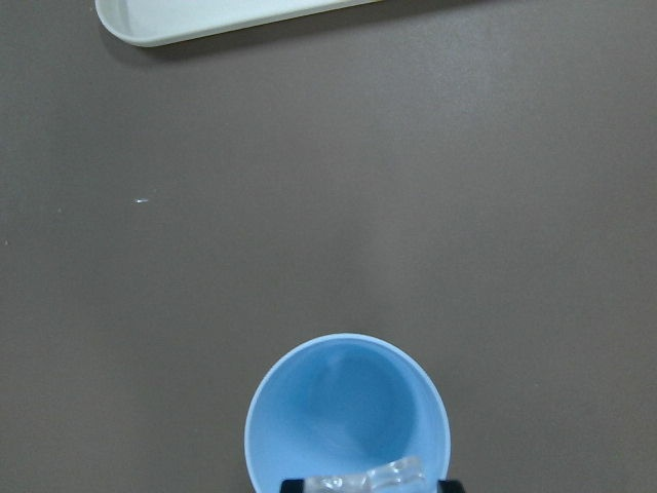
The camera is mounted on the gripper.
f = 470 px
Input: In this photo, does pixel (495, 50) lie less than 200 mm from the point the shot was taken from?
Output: Nope.
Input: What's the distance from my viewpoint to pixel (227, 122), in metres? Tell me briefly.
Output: Measured from the camera, pixel (227, 122) is 0.287 m away.
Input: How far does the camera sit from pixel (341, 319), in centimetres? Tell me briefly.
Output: From the viewpoint of this photo, pixel (341, 319) is 26.4 cm away.
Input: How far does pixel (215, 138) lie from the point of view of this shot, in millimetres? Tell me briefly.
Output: The camera sees pixel (215, 138) at a depth of 286 mm.
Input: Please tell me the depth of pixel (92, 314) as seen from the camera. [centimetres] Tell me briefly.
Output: Relative to the camera, pixel (92, 314) sits at a depth of 27.6 cm.
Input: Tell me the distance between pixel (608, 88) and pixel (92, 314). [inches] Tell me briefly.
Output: In the real scene, pixel (608, 88) and pixel (92, 314) are separated by 12.8 in, point to point.
